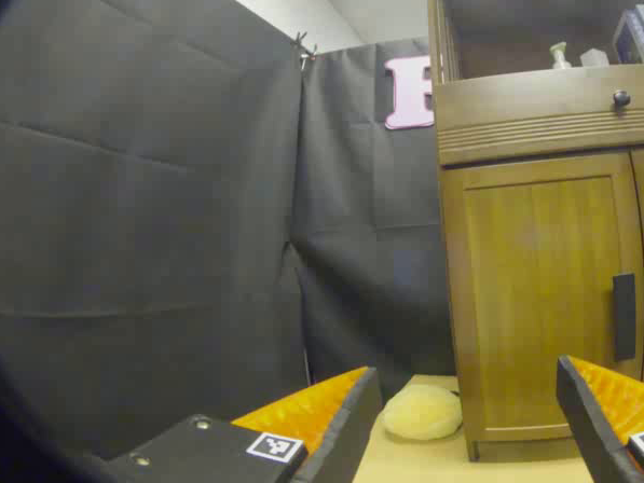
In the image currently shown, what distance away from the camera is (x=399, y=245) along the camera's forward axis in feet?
2.70

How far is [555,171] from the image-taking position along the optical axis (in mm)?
305

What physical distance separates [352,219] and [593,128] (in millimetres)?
630

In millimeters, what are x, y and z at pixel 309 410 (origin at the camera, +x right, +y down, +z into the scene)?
(-11, 69, 115)

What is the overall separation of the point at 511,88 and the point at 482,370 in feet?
1.30

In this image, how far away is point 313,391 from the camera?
0.424ft

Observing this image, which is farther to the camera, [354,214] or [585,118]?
[354,214]

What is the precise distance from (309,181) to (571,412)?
33.41 inches

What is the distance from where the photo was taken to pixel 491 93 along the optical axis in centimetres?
33.6

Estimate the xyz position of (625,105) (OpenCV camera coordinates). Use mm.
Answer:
(330, -175, 247)

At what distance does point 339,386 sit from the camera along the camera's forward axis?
0.13 meters

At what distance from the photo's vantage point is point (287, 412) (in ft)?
0.37

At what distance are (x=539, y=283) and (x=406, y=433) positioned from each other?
0.39 meters

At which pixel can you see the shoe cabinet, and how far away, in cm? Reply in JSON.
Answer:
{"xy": [602, 254], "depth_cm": 28.6}

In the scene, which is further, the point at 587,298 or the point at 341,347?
the point at 341,347

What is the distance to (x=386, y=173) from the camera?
32.15 inches

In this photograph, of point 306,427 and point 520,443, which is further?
point 520,443

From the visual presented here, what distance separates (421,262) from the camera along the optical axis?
0.81 metres
